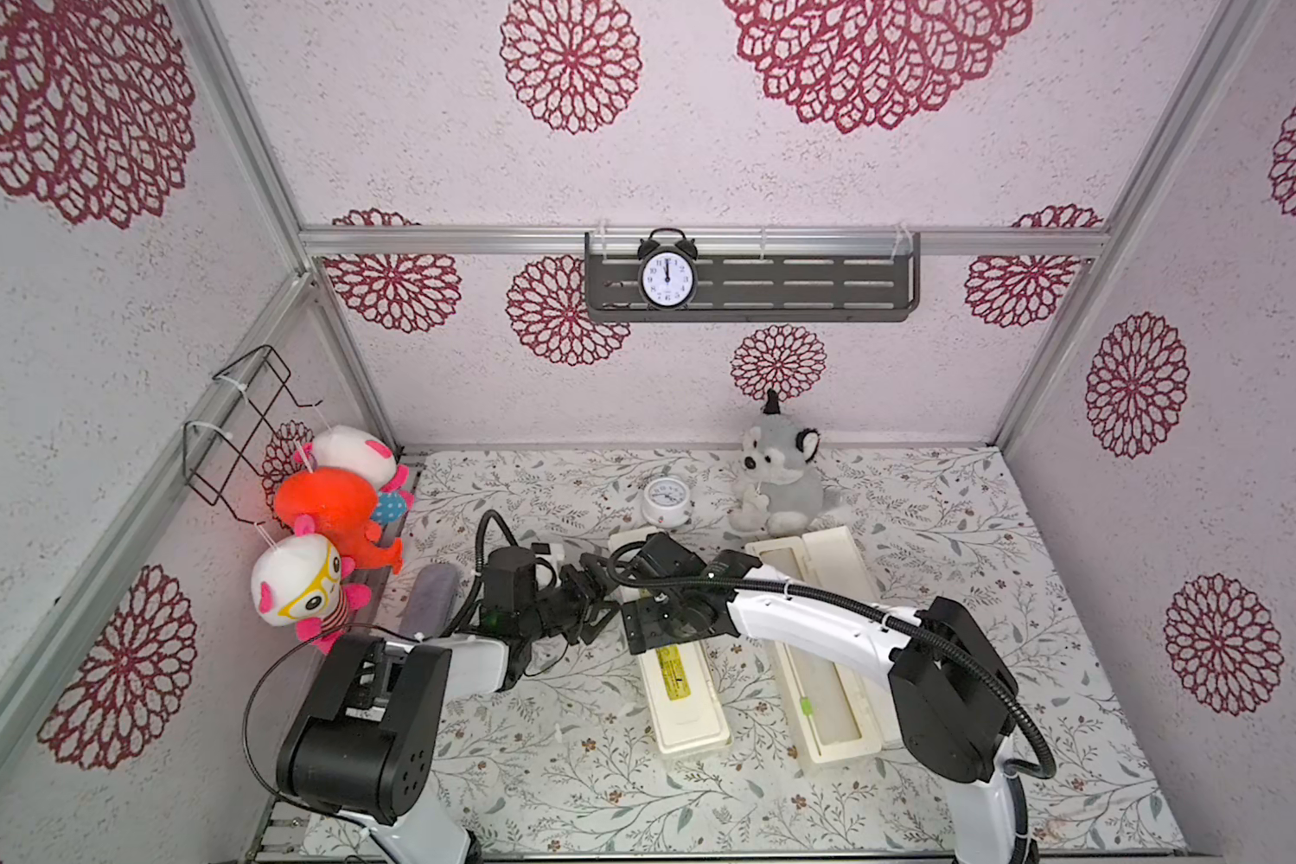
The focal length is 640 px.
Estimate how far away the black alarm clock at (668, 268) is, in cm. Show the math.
Edges: (668, 227), (668, 310)
True size ~ 12.6 cm
Apparent size = 310 - 227 = 83 px
Depth = focal length * true size / apparent size = 640 * 12.6 / 83 = 97.2 cm
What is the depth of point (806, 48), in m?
0.780
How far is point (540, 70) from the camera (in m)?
0.796
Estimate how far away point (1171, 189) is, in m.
0.867
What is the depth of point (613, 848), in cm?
79.8
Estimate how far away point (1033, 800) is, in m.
0.836
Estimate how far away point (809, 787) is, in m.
0.847
